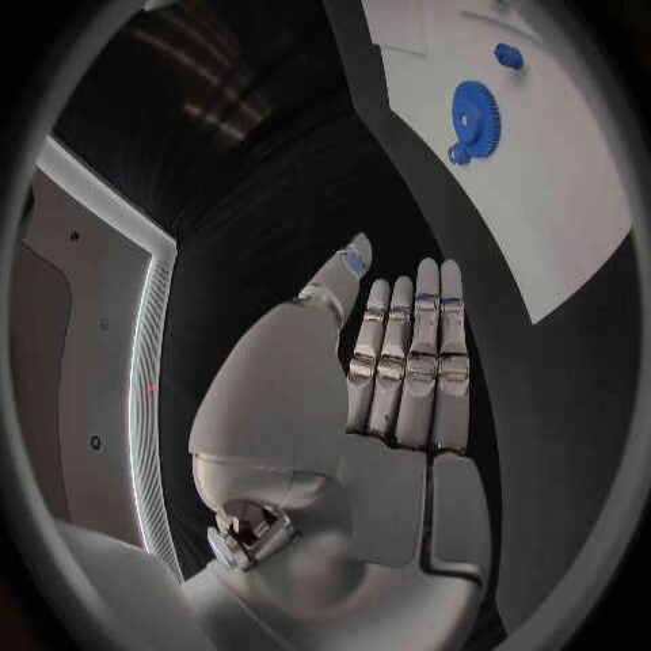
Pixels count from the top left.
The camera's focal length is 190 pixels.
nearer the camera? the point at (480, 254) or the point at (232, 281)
point at (480, 254)
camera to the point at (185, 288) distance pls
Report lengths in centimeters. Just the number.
128
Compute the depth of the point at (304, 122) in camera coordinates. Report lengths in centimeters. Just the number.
103
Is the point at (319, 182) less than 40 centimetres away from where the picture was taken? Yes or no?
No.
